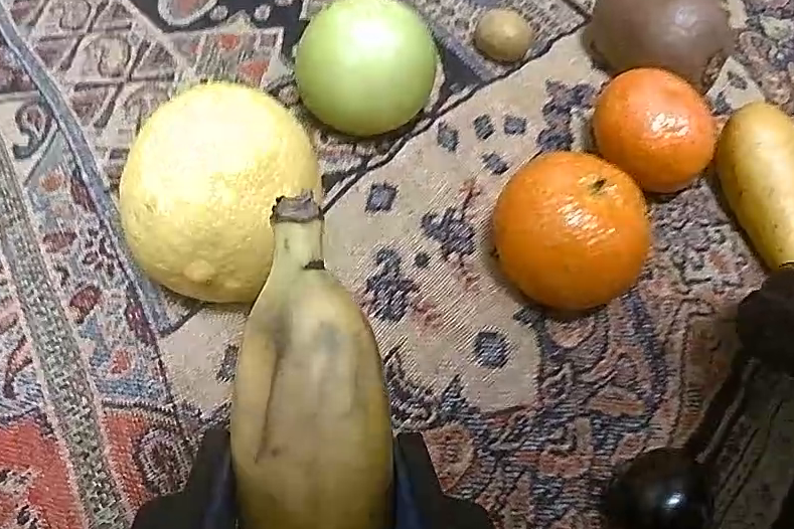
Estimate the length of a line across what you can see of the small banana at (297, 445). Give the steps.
True size: about 2.8 cm
Edge pixels: (230, 445), (391, 445)
Apparent size = 391 - 230 = 161 px
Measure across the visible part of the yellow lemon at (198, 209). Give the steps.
True size: about 5.6 cm
Edge pixels: (156, 280), (268, 97)
Apparent size = sqrt((268 - 156)^2 + (280 - 97)^2) = 215 px
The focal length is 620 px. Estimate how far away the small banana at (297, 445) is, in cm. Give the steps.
Depth = focal length * true size / apparent size = 620 * 2.8 / 161 = 10.8 cm
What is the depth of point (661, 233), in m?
0.194
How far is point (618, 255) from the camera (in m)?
0.155
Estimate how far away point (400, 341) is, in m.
0.172
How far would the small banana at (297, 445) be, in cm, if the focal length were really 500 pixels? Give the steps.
Depth = focal length * true size / apparent size = 500 * 2.8 / 161 = 8.7 cm
